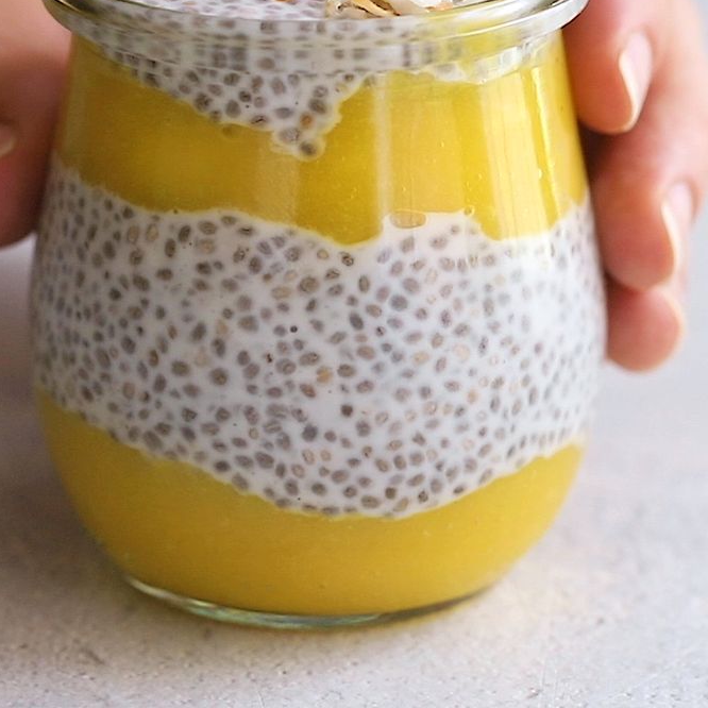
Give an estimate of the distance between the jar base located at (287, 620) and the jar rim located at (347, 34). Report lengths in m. Measured point to point, the jar base located at (287, 620) and the jar rim located at (347, 34) are 0.078 m apart.
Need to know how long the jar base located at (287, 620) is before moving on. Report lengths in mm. At full length, the jar base located at (287, 620) measures close to 45 mm.
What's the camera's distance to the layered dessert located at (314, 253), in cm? In this image, the depth of the layered dessert located at (314, 253) is roughly 28.0 cm.
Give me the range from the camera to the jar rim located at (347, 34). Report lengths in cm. Looking through the camera, the jar rim located at (347, 34) is about 27.2 cm away.
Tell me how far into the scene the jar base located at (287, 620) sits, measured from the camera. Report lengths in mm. In camera coordinates, the jar base located at (287, 620) has a depth of 303 mm.
